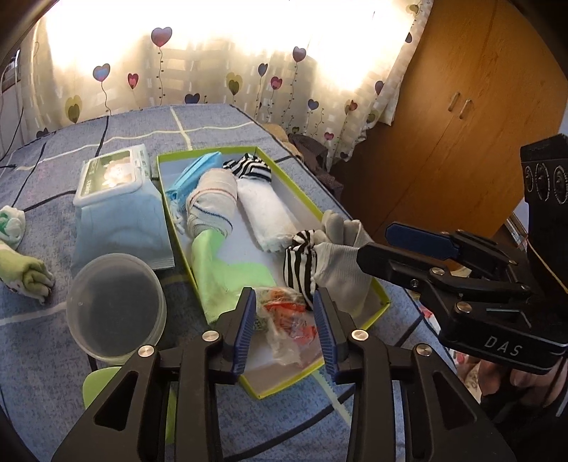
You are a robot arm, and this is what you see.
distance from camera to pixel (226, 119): 0.433 m
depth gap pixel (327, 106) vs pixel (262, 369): 0.606 m
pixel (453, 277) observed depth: 0.080 m
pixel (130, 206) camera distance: 0.134 m
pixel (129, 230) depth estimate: 0.133 m
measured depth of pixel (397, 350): 0.069 m
